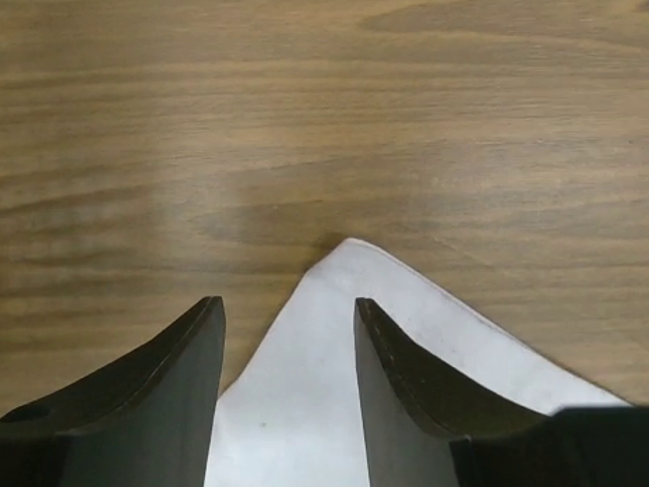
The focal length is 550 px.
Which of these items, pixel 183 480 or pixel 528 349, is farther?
pixel 528 349

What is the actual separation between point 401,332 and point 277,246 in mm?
96

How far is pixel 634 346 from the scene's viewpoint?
0.686 ft

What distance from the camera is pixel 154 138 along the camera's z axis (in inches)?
7.65

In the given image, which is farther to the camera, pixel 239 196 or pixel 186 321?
pixel 239 196

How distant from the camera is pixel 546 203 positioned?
20.0 cm

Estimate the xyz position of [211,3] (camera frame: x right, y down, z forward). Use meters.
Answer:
(-0.039, -0.084, 0.188)

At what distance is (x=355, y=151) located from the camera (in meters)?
0.196

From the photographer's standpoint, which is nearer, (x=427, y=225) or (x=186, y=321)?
(x=186, y=321)

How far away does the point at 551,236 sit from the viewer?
0.202 m

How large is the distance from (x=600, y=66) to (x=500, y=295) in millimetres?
89

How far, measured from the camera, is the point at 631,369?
21.0 cm

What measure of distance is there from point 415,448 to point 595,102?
17.5 cm

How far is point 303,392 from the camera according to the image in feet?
0.678

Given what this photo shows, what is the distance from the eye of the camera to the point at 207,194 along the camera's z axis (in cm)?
19.8

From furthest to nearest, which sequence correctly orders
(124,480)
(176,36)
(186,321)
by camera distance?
(176,36) → (186,321) → (124,480)

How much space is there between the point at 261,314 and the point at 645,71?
16.3cm

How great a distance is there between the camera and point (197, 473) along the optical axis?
0.111 metres

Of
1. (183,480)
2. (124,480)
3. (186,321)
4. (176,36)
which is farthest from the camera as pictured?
(176,36)

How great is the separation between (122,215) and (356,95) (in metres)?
0.095

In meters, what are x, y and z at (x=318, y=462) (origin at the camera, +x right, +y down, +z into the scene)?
(-0.002, 0.084, 0.211)

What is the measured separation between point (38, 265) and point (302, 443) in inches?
4.72

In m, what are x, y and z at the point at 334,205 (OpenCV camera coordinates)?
(0.003, -0.014, 0.199)
